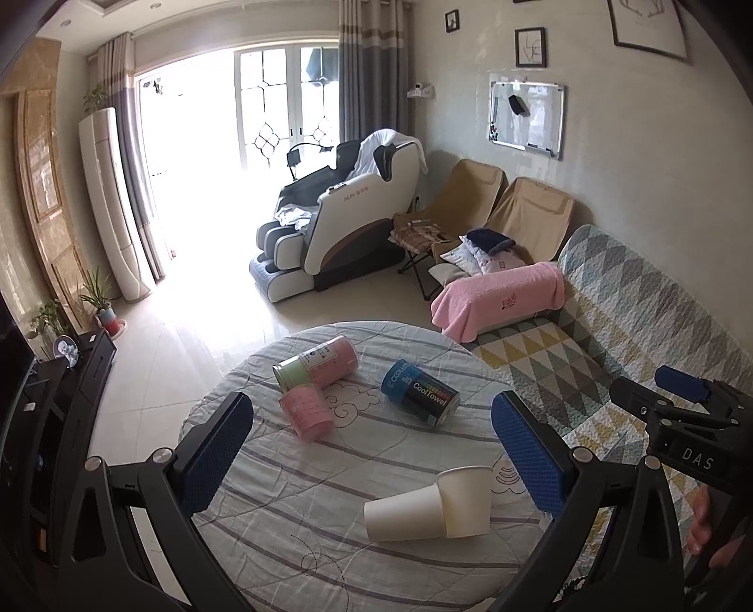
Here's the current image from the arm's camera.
Width-wise, the pink-green canister comes in at 2.5 in.
Seen from the camera, the pink cup at <304, 404> lies at a depth of 15.3 in.
The maximum extent of the pink-green canister is roughly 5.3 in.
Checking the pink-green canister against the white paper cup at <464, 487>, the farther from the camera turns out to be the pink-green canister.
Of the blue-black CoolTowel can and the pink towel, the one farther from the camera is the pink towel.
